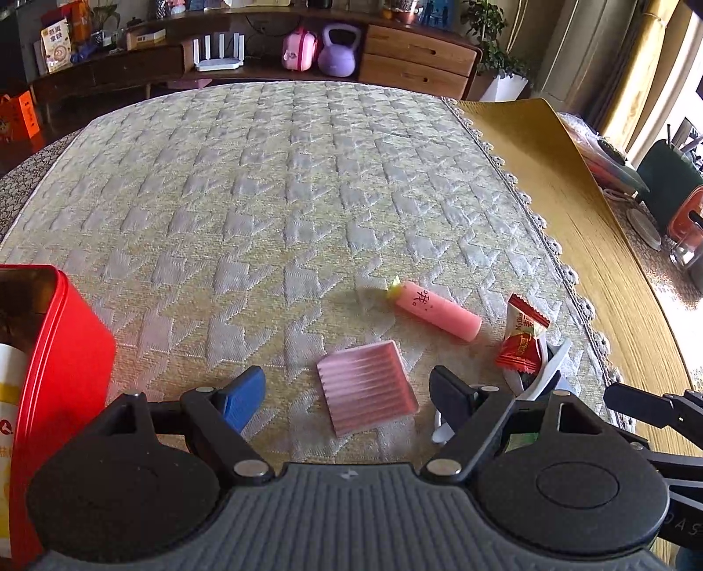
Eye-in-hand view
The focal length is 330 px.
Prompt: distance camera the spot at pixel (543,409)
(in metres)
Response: 0.080 metres

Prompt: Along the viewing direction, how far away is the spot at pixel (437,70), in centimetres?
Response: 120.1 centimetres

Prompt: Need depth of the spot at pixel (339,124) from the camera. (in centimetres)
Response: 32.9 centimetres

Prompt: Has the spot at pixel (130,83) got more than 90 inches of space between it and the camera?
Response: no

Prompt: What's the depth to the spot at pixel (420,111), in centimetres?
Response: 39.4 centimetres

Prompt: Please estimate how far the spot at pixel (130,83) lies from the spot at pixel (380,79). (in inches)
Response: 50.1 inches

